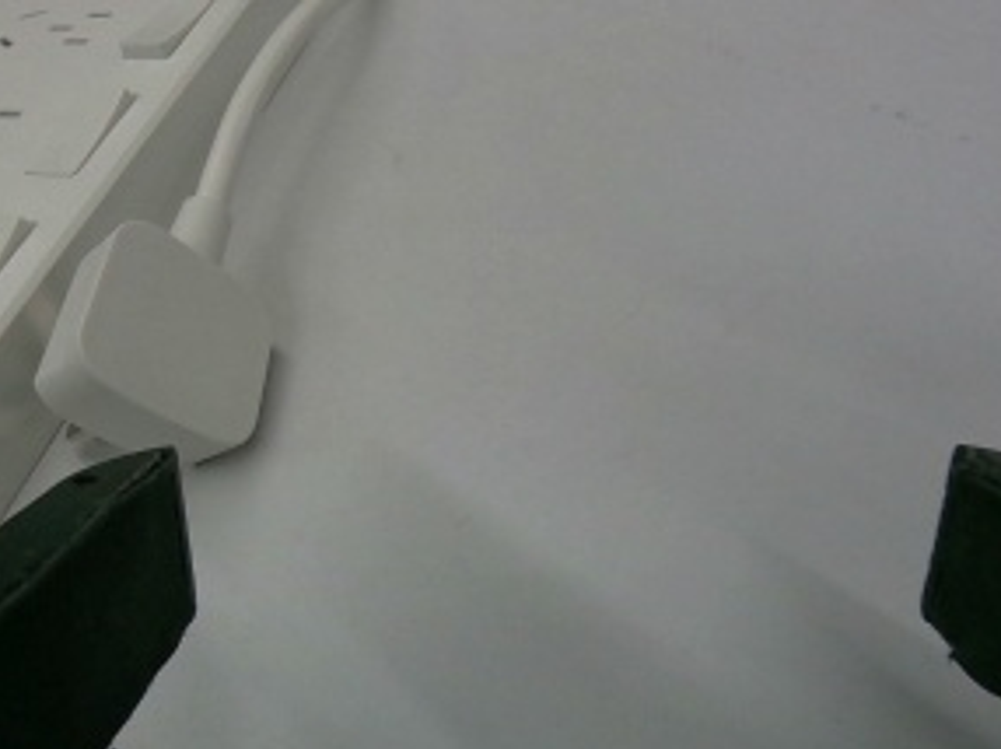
**Which way should the gripper drift, left or right, to bump into the power strip?**
left

**Sorting detections by x descending, would the plug come after or before an object sitting exactly at the image centre?**
after

